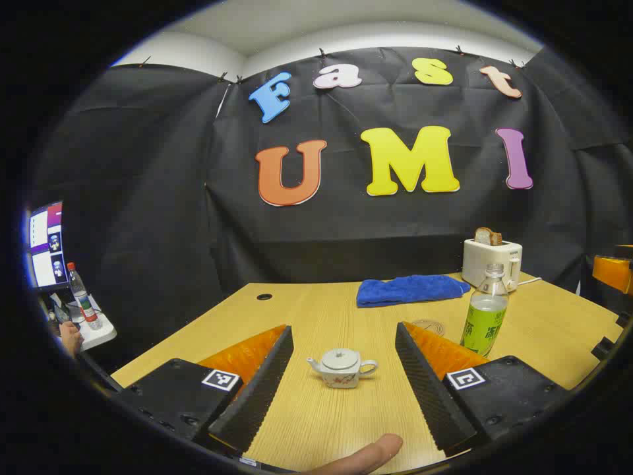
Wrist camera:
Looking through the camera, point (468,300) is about 43 centimetres away.
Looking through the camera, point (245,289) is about 74 centimetres away.
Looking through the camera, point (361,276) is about 73 centimetres away.
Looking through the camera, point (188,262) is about 76 centimetres away.
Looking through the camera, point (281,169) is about 81 centimetres away.
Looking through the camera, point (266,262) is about 83 centimetres away.
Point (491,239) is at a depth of 45 centimetres.
